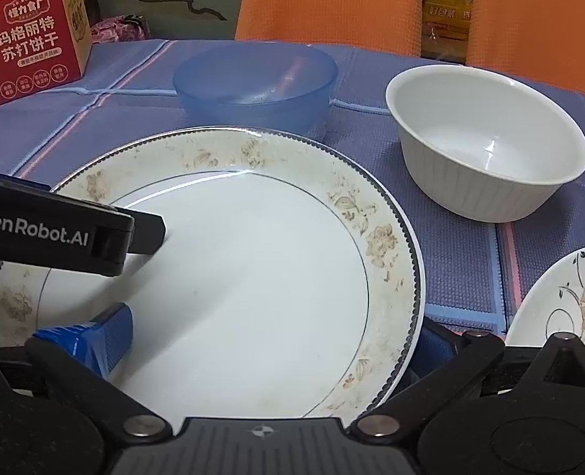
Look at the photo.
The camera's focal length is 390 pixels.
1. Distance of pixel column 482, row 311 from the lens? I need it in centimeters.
15.8
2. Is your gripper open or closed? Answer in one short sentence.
My gripper is open.
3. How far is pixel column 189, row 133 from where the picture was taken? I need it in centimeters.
19.4
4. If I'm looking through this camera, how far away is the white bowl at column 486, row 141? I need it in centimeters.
22.4
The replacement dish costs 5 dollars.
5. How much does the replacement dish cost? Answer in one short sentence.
The replacement dish costs 5 dollars.
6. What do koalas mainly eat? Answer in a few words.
Eucalyptus leaves
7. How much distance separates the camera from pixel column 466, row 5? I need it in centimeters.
86.8
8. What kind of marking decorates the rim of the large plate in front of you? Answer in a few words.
A faded floral pattern
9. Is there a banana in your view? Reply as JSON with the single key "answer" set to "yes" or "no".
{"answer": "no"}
